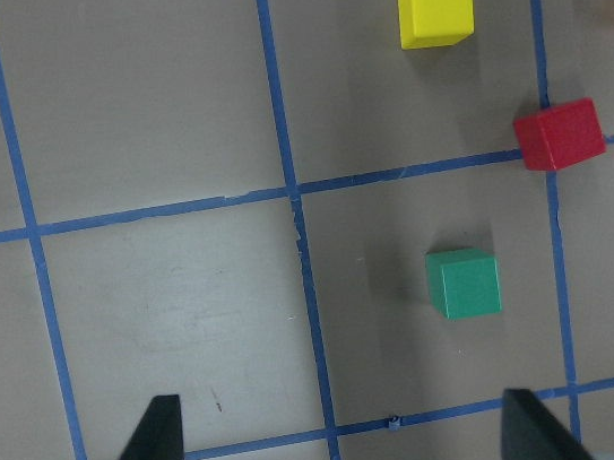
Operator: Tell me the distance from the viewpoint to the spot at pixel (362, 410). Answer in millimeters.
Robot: Looks like 516 mm.
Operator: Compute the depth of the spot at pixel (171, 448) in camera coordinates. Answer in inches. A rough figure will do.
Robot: Somewhere near 5 in.
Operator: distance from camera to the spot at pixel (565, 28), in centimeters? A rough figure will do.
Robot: Around 48 cm.
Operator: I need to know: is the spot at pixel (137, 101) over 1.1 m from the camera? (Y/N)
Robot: N
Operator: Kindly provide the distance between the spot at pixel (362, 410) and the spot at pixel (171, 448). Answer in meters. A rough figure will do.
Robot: They're about 0.41 m apart.
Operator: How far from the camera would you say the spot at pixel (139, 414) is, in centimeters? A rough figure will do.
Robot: Around 50 cm.
